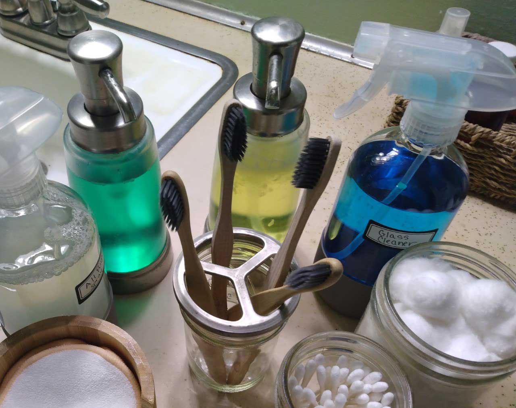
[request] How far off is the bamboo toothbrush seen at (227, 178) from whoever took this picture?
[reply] about 43.1 centimeters
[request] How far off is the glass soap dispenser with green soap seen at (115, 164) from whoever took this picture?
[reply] about 45.4 centimeters
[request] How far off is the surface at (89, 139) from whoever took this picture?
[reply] about 43.3 centimeters
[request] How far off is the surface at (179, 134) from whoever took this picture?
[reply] about 65.0 centimeters
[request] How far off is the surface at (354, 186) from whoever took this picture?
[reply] about 48.4 centimeters
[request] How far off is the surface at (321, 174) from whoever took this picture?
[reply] about 41.4 centimeters
